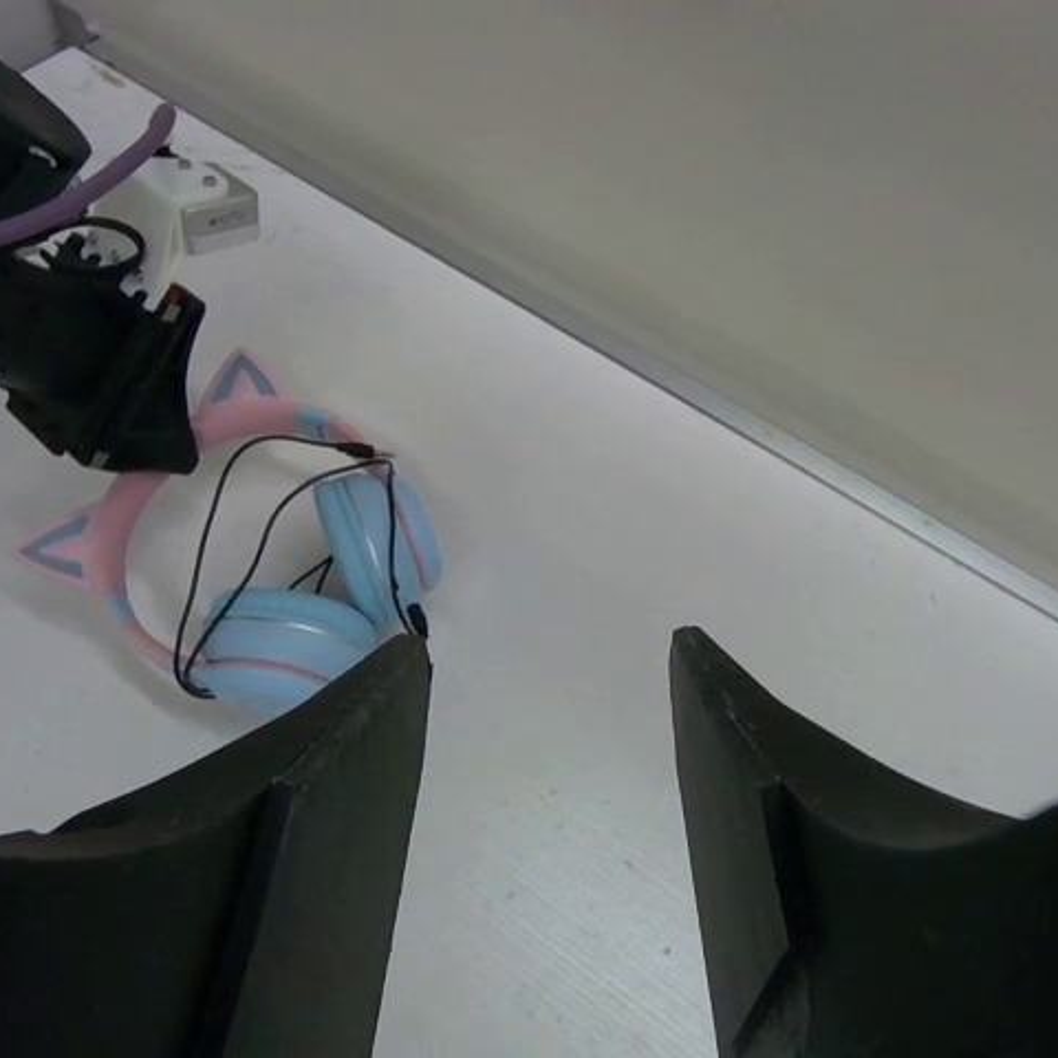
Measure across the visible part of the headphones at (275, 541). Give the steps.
Physical size ~ 16.9 cm
Opposite edges: (148, 657), (375, 452)
Size in pixels = sqrt((375 - 148)**2 + (657 - 452)**2) = 306 px
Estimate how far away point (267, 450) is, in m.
0.578
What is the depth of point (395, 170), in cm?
69.7
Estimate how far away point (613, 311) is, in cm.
66.5
